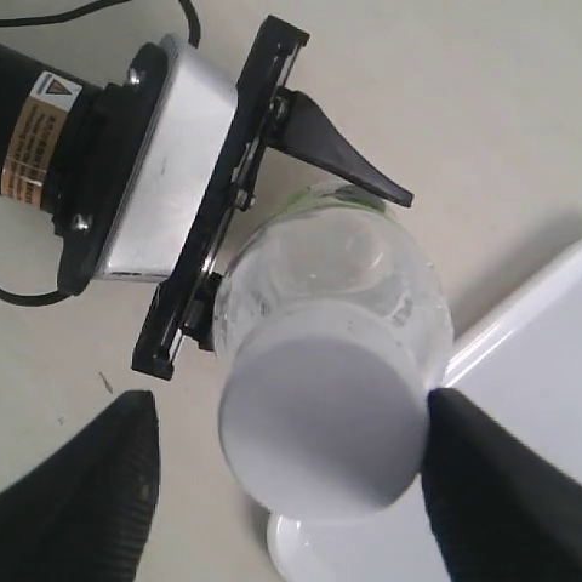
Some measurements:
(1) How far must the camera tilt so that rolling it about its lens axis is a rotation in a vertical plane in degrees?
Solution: 87
